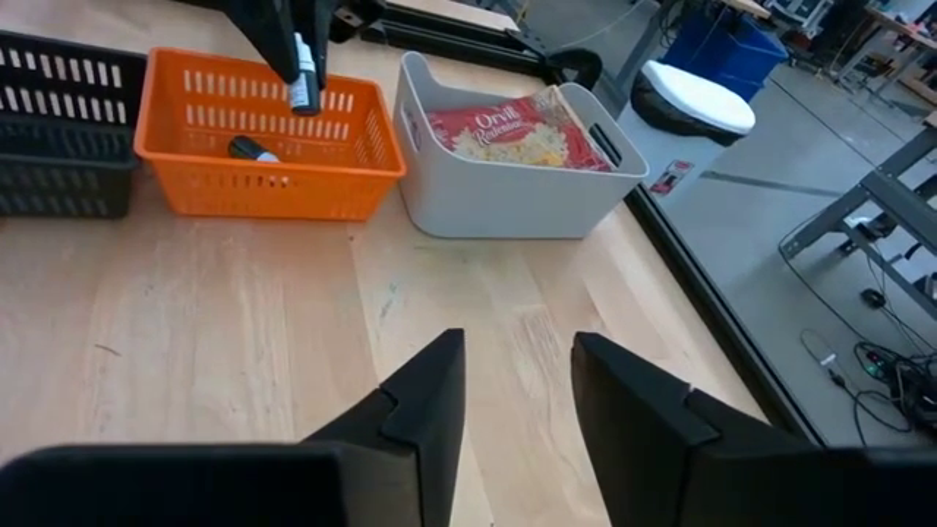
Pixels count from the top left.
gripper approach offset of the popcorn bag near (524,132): 324 millimeters
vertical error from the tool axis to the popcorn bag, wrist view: up by 20 millimeters
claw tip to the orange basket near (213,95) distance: 327 millimeters
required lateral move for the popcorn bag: right
